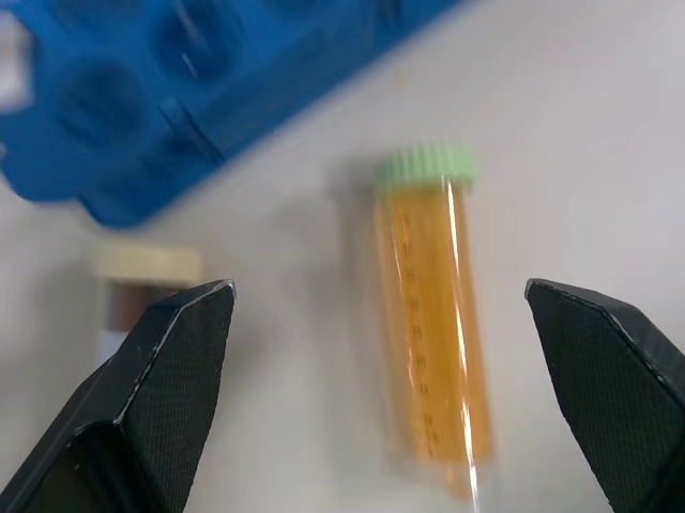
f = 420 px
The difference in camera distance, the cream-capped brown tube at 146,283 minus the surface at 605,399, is 65mm.
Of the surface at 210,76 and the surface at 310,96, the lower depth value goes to the surface at 210,76.
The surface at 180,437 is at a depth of 69mm.
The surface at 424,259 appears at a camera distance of 141mm.
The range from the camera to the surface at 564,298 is 84mm.
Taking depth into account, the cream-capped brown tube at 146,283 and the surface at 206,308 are 63mm apart.
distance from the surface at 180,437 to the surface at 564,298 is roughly 76mm
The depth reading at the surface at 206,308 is 85mm.
